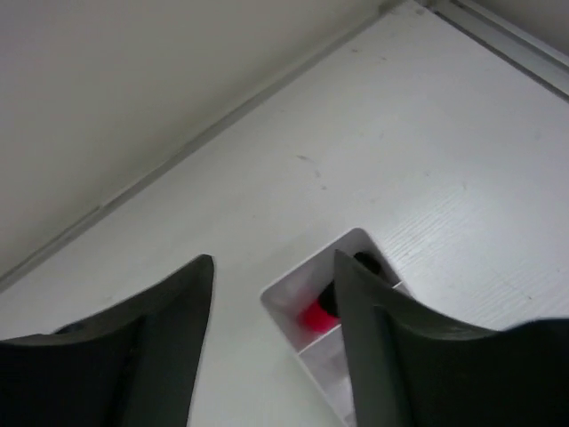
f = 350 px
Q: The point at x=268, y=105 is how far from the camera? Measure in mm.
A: 496mm
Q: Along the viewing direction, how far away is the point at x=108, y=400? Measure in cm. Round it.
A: 6cm
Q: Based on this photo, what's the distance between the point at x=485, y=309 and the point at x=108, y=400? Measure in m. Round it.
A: 0.35m
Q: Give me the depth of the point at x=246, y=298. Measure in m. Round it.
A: 0.40m
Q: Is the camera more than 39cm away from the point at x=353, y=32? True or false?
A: true
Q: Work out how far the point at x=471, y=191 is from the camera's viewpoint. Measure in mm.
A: 369mm
